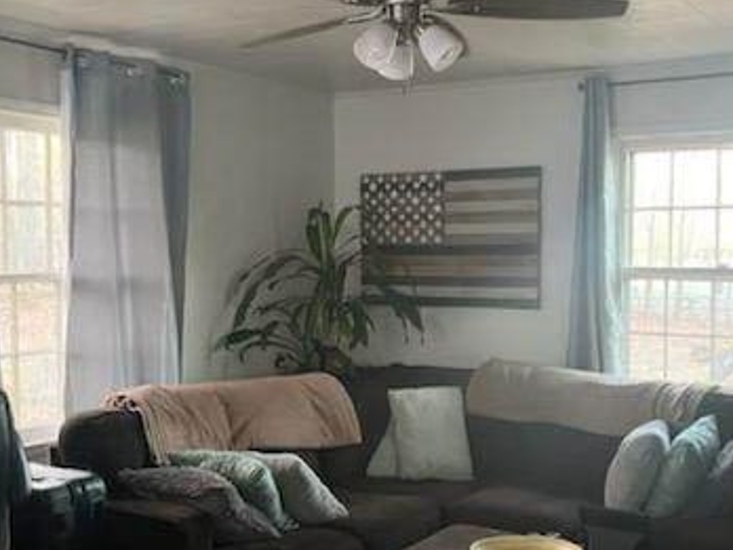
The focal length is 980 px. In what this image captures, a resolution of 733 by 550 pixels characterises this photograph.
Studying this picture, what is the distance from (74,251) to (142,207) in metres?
0.40

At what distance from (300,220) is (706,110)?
2.27 metres

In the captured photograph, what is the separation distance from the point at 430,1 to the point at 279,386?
2.12 meters

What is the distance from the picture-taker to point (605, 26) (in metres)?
4.01

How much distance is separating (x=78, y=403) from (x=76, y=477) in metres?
0.85

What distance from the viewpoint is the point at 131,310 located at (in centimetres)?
443

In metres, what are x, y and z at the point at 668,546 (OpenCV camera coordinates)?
(1.15, 1.04, 3.69)

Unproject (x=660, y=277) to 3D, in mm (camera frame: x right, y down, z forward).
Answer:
(1497, 12, 4965)

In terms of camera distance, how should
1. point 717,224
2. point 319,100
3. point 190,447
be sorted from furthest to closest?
point 319,100, point 717,224, point 190,447

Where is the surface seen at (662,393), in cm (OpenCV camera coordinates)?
(133, 53, 438)

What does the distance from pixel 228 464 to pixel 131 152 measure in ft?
5.15

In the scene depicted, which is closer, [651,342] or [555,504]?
[555,504]

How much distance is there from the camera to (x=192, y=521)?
3.26m

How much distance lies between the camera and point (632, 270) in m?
5.04

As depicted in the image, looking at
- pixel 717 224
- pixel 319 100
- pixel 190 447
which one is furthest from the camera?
pixel 319 100

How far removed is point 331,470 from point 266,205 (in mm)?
1609

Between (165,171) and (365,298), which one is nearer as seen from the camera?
(165,171)

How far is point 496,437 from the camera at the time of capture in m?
4.70

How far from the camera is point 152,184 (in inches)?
179

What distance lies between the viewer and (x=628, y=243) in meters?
5.04

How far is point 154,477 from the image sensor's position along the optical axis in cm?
357

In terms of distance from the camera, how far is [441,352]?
18.3 ft
